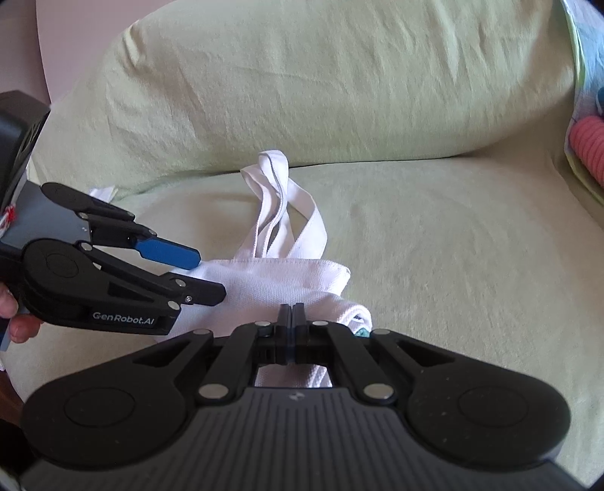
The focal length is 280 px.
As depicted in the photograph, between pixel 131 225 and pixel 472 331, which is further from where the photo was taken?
pixel 131 225

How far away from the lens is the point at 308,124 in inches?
18.31

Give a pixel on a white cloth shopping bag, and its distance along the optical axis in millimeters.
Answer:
(272, 279), 184 millimeters

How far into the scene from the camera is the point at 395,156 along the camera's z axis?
1.480ft

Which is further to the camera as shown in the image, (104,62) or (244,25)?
(104,62)

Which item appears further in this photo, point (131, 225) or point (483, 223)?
point (483, 223)

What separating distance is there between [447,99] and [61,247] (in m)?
0.508

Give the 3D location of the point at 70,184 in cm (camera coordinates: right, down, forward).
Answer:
(-75.8, -19.2, 72.4)

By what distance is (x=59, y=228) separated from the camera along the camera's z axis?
0.113 metres

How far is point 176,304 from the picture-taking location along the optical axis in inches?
5.38

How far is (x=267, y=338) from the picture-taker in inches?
3.84

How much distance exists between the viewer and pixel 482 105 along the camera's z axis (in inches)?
13.93

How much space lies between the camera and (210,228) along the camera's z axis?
0.368 m

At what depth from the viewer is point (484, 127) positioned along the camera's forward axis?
370mm

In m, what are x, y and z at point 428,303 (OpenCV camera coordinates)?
(0.093, 0.043, 0.177)

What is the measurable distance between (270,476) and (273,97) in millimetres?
516

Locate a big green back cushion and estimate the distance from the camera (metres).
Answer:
[339, 94], 0.422 metres

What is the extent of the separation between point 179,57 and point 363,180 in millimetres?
442

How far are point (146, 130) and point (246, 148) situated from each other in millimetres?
276
